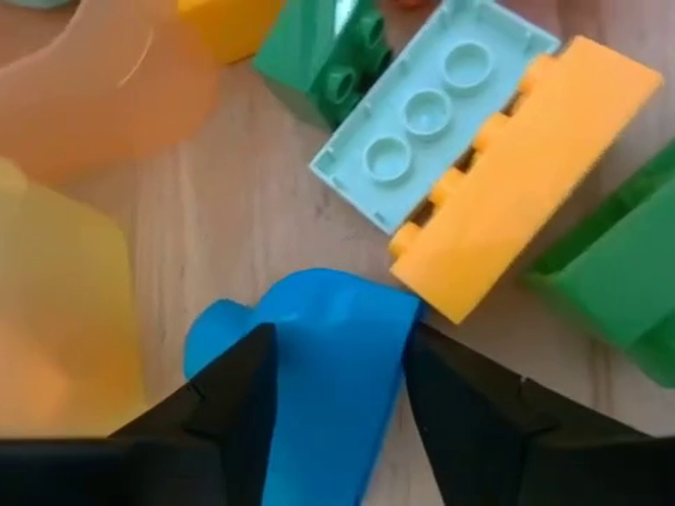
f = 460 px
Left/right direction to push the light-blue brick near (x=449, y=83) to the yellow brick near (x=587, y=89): right.
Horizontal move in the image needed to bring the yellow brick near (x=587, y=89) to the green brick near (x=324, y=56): left.
